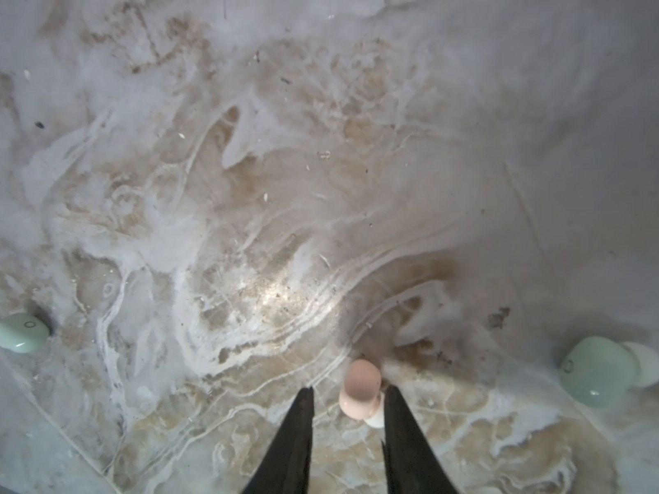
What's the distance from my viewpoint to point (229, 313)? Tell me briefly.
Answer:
It's roughly 5.0 inches from the lens.
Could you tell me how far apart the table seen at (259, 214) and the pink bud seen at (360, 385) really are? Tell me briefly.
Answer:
About 2.9 inches, straight-line.
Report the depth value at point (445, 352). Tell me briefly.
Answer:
4.1 inches or so.
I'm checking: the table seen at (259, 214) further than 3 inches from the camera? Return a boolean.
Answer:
true
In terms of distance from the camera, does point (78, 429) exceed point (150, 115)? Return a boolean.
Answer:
true
